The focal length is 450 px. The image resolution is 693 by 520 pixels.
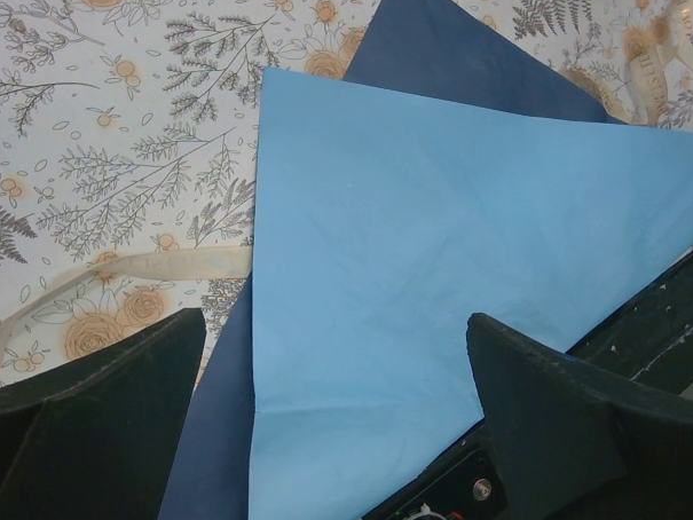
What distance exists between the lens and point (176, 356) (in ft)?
0.407

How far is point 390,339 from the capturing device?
379 millimetres

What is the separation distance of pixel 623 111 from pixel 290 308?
422 millimetres

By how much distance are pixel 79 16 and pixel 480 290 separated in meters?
0.385

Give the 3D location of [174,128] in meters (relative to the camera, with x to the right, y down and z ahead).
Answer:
(-0.131, -0.100, 0.340)

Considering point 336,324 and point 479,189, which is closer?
point 336,324

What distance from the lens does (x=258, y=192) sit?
357 millimetres

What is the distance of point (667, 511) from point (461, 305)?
343 mm

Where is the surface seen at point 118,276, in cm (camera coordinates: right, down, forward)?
(-16.7, 1.2, 32.4)

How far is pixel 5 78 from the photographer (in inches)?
12.03

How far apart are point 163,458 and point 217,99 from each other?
30.1 centimetres

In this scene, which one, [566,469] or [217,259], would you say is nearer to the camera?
[566,469]

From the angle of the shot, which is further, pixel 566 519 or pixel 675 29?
pixel 675 29

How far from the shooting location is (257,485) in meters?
0.318

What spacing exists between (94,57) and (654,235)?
533 millimetres

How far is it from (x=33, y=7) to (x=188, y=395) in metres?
0.331

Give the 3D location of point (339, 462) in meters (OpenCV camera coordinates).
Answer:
(-0.005, 0.156, 0.343)

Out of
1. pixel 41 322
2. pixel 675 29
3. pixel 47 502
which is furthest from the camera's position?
pixel 675 29

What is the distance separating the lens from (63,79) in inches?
12.48

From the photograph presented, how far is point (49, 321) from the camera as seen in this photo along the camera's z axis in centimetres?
30.9

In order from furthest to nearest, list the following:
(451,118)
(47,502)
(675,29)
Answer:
(675,29)
(451,118)
(47,502)

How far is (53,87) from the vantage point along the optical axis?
0.315 meters

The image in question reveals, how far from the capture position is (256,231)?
1.158 ft
